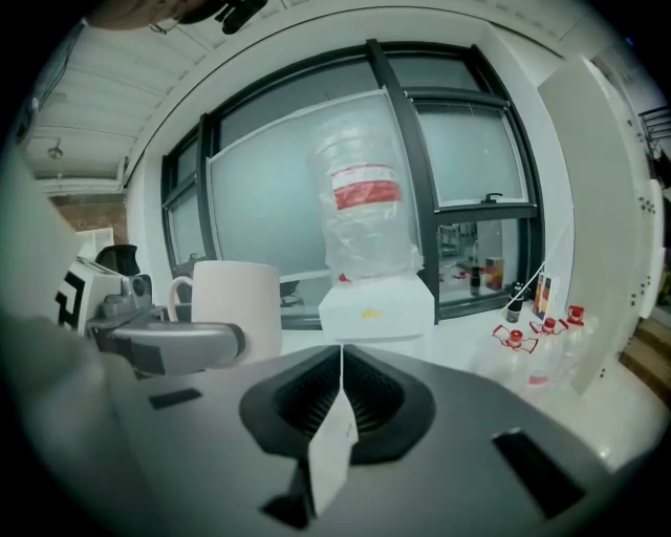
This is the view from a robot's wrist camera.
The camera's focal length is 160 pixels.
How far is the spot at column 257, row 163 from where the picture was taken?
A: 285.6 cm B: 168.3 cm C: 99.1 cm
C
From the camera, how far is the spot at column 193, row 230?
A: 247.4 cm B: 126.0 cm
B
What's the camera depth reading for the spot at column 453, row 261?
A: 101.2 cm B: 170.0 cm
A
